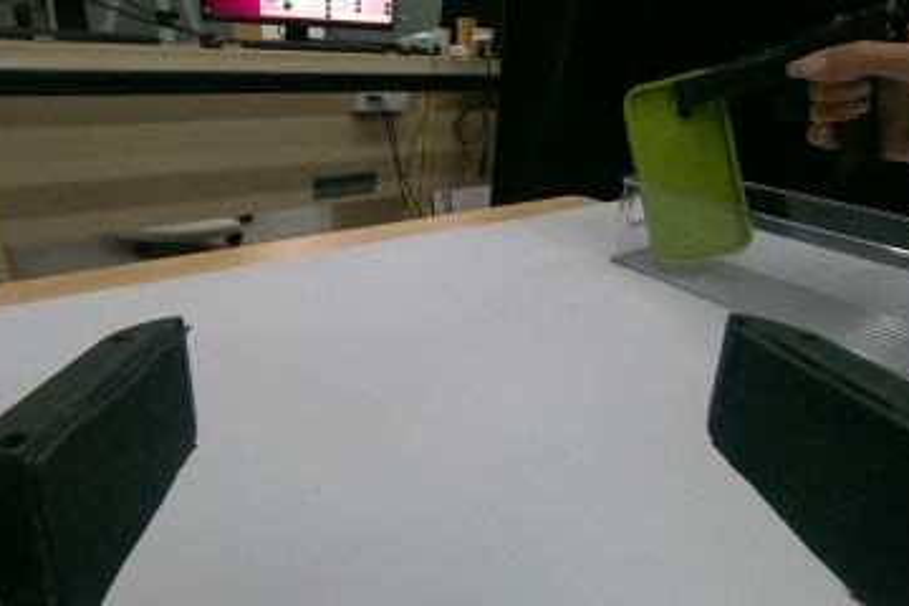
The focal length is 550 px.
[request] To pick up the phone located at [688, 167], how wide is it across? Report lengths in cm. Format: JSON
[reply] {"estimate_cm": 8.2}
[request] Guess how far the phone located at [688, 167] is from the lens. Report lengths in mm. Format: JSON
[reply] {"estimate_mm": 460}
